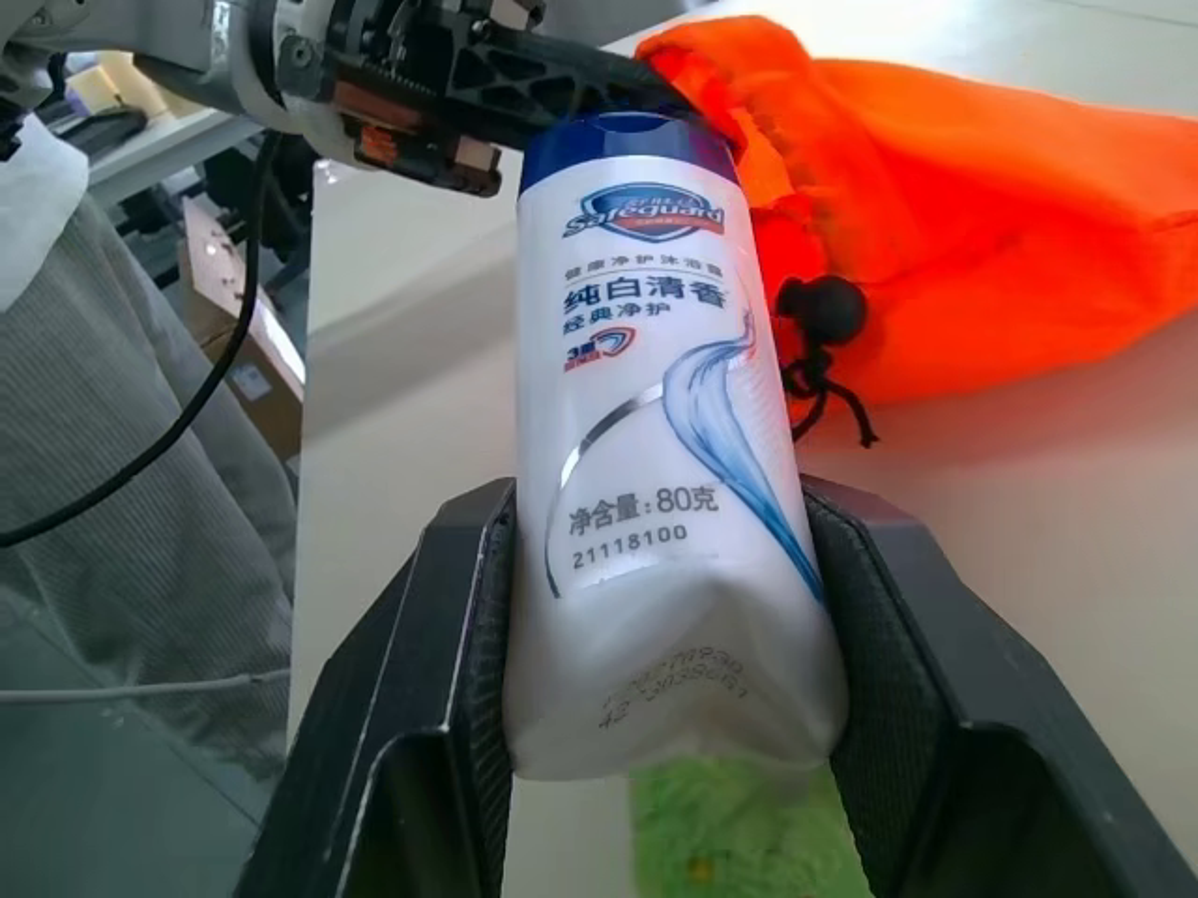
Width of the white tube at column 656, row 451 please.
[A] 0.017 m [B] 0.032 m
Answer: B
